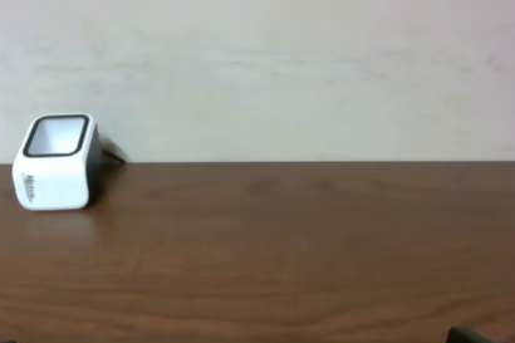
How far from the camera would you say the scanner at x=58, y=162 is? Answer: 47.4 cm
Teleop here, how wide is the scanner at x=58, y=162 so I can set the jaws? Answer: 9.0 cm
